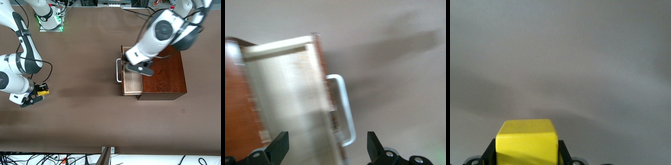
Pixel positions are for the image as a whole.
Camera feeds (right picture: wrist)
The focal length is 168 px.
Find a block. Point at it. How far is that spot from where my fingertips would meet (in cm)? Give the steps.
Where the fingertips would meet: pixel (529, 148), depth ≈ 16.4 cm
Block: pixel (526, 150), depth ≈ 13.5 cm
Ahead = object depth - fingertip depth = 13.5 - 16.4 = -2.9 cm
Right of the fingertips ≈ 0.0 cm
Down from the fingertips ≈ -1.0 cm
Straight-line distance = sqrt(ahead^2 + right^2 + down^2) = sqrt((-2.9)^2 + 0.0^2 + (-1.0)^2) = 3.1 cm
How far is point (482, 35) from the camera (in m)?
0.25
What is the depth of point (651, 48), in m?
0.24
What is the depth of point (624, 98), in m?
0.27
